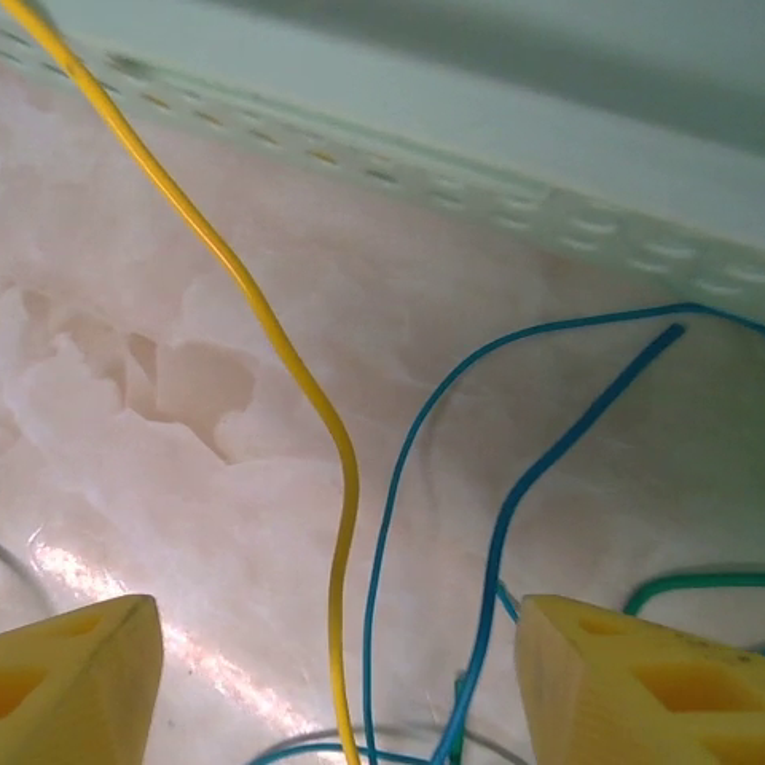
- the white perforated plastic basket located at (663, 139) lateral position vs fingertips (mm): 38 to the right
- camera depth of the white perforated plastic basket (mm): 74
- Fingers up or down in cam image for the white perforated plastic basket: up
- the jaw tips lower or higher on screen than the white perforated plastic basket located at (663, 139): lower
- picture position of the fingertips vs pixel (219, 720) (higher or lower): higher
